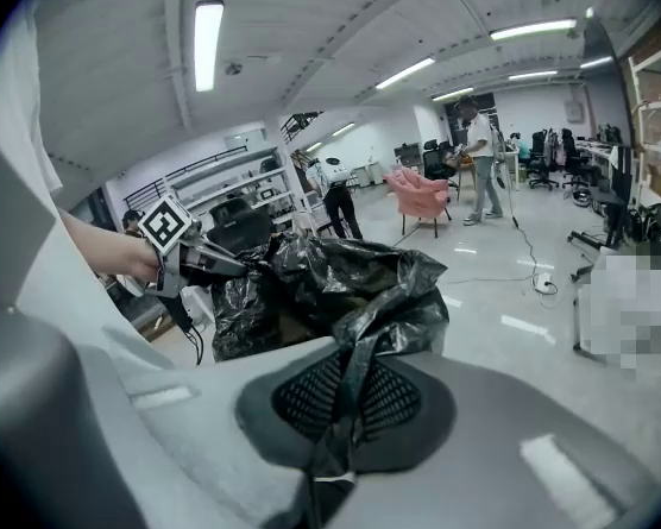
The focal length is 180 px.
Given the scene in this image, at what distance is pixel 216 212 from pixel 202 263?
1223mm

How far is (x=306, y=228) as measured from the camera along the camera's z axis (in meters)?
2.934

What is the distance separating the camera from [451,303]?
1140 millimetres

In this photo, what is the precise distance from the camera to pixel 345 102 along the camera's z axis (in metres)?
3.434

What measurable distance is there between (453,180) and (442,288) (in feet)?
13.097

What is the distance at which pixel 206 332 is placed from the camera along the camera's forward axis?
194.0 cm

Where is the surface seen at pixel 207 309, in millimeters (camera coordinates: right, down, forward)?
(-1499, 562, 1979)

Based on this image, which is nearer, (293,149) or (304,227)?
(304,227)

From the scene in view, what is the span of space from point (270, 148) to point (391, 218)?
250.8 cm

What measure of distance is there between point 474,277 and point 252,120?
14.058ft

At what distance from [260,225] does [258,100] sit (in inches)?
121.33

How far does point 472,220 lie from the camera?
6.490 ft

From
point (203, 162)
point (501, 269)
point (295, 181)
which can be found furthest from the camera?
point (203, 162)

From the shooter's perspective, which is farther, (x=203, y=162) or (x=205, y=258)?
(x=203, y=162)

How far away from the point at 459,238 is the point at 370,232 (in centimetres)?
138.9

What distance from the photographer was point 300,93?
2441mm

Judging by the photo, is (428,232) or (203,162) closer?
(428,232)

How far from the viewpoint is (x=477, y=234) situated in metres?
1.711

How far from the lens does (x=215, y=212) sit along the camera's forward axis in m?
1.230

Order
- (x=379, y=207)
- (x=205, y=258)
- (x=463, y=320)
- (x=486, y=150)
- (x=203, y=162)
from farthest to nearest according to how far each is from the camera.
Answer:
(x=203, y=162)
(x=379, y=207)
(x=486, y=150)
(x=463, y=320)
(x=205, y=258)

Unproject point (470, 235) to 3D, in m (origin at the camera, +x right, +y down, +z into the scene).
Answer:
(1.648, -0.319, 1.749)

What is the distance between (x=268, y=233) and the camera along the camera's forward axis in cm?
148.1

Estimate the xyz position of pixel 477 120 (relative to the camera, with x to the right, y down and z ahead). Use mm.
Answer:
(1678, -1663, 1305)
